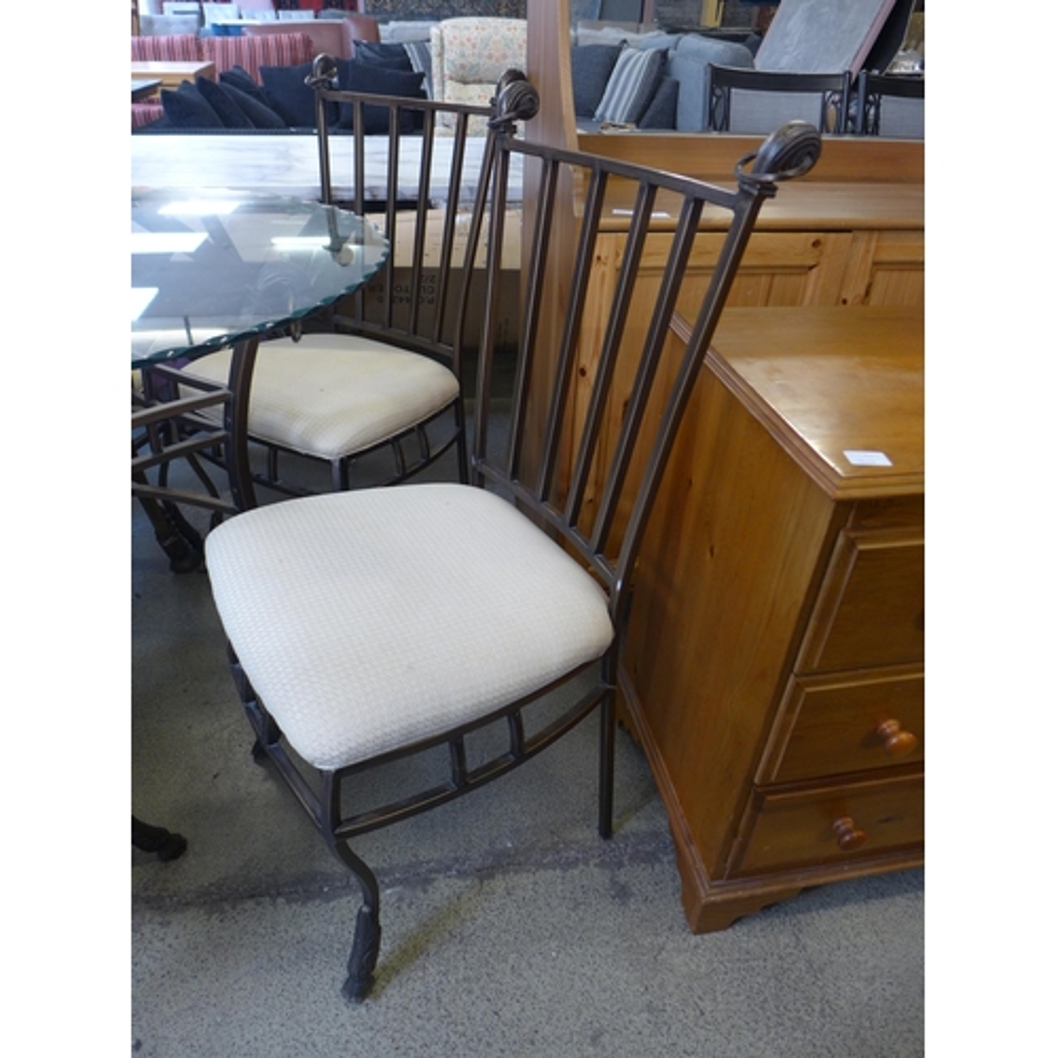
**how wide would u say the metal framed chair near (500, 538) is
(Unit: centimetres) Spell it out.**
Forty-five centimetres

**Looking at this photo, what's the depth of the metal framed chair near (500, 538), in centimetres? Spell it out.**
One hundred twenty-nine centimetres

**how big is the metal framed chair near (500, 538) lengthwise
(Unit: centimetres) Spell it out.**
One hundred seventeen centimetres

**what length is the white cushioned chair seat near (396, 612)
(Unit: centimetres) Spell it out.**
Forty-four centimetres

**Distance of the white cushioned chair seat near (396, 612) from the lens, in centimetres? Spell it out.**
One hundred fourteen centimetres

